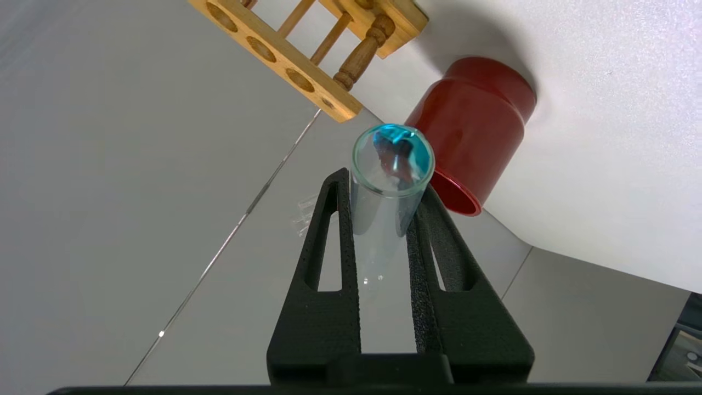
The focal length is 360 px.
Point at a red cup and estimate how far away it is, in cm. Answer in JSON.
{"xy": [474, 110], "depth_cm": 23.0}
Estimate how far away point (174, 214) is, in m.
0.411
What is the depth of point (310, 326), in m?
0.074
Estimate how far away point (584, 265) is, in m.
0.629
